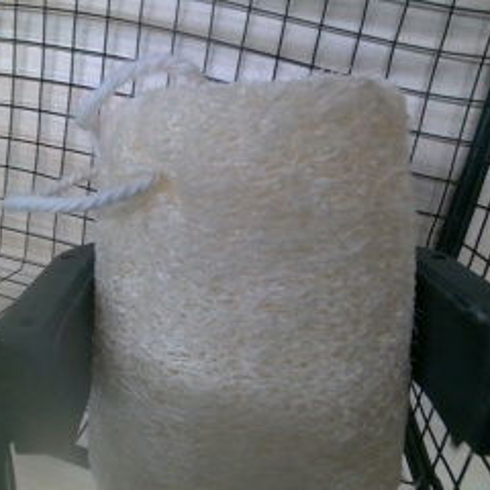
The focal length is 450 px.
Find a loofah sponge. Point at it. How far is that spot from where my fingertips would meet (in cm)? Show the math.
Where the fingertips would meet: at (242, 270), depth: about 11.2 cm
Loofah sponge: at (254, 256), depth: about 6.8 cm
Ahead = object depth - fingertip depth = 6.8 - 11.2 = -4.4 cm
Right of the fingertips: about -0.2 cm
Down from the fingertips: about -0.5 cm
Straight-line distance = sqrt(ahead^2 + right^2 + down^2) = sqrt((-4.4)^2 + (-0.2)^2 + (-0.5)^2) = 4.4 cm
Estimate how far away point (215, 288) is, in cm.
6.9
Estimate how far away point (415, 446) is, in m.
0.137
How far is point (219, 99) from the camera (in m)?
0.066
